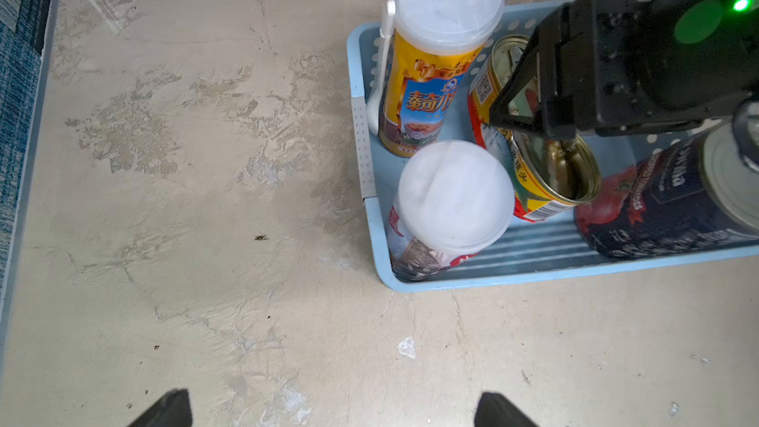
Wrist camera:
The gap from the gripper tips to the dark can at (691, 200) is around 25.7 cm.
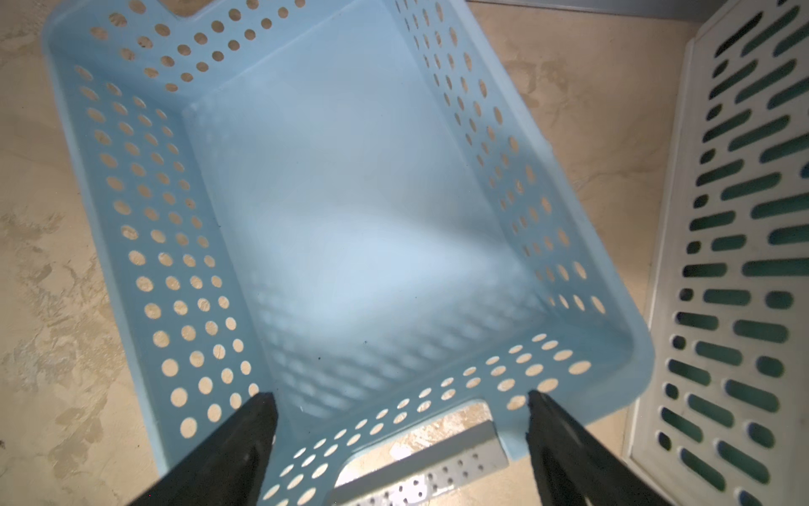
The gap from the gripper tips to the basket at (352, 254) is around 13.3 cm.
